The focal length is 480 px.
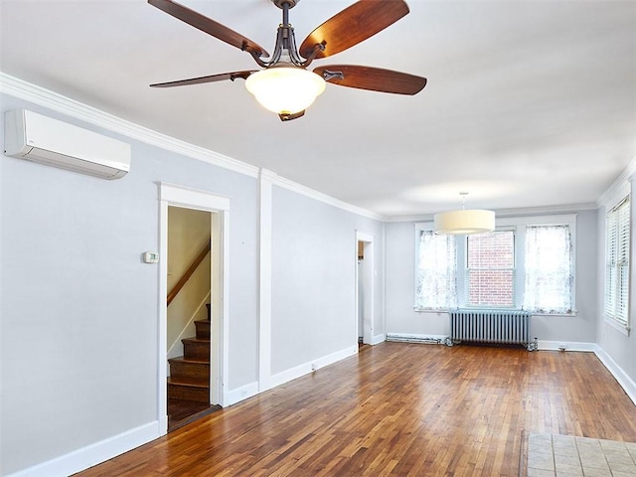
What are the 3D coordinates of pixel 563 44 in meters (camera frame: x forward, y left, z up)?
(2.39, -1.24, 0.98)

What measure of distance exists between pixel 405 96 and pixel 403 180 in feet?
9.66

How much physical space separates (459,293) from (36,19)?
8326 millimetres

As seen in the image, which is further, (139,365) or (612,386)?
(612,386)

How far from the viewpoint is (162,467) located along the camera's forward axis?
338 cm

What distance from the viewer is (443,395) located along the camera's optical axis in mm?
5371

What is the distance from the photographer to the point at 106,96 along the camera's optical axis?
10.5ft

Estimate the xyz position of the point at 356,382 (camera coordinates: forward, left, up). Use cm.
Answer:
(602, -48, -182)

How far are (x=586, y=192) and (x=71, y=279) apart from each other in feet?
22.1

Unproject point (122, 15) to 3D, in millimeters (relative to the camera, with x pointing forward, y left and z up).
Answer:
(2158, 887, 1013)

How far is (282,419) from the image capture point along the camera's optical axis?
4.48 metres

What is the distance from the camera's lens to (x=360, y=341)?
9250mm

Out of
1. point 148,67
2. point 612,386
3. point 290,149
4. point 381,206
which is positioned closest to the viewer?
point 148,67

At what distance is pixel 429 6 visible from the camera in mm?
2068

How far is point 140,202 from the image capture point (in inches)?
154

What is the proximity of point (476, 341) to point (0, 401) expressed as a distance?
7.80m

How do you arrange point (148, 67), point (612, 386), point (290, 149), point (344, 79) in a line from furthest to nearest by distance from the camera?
1. point (612, 386)
2. point (290, 149)
3. point (148, 67)
4. point (344, 79)

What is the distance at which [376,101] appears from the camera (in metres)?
3.24

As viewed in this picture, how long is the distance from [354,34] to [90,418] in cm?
319

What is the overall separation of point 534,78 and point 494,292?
672 cm

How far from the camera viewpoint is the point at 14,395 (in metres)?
2.92
